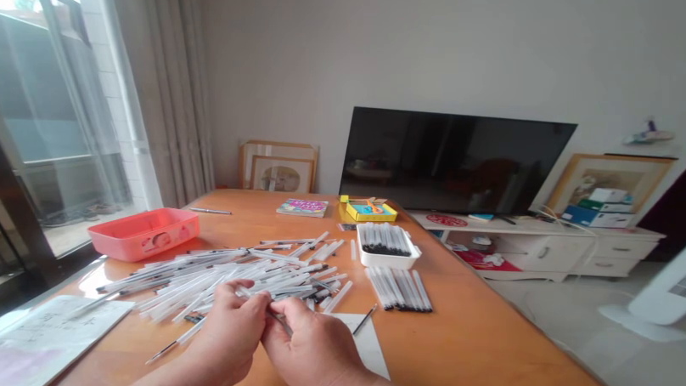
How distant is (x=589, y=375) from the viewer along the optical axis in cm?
35.4

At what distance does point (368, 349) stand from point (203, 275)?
321 mm

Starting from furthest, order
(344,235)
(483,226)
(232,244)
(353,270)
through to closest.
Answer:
(483,226) → (344,235) → (232,244) → (353,270)

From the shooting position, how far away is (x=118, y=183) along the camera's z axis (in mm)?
1300

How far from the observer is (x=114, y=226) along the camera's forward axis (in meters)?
0.56

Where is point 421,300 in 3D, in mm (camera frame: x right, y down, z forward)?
(138, 254, 465)

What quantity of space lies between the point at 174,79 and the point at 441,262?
1243 millimetres

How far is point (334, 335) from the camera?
0.23 meters

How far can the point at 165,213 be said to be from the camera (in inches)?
26.37

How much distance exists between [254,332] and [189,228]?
471 millimetres

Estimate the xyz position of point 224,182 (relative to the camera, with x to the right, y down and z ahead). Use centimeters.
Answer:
(-81.7, -9.1, 181.4)

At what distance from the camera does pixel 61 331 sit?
0.976 feet

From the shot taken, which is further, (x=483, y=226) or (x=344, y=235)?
(x=483, y=226)

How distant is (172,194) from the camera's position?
1143 mm

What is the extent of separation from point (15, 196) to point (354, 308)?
0.98 m

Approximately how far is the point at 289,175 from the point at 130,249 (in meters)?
1.33

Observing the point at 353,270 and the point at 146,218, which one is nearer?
the point at 353,270

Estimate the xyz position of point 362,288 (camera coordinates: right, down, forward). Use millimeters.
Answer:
(38, 244, 498)

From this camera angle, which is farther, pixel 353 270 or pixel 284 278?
pixel 353 270

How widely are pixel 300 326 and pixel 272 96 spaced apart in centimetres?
178.7

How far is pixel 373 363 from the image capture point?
31.4cm

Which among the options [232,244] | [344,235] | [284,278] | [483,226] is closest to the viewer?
[284,278]

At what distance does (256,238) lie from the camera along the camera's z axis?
687 millimetres
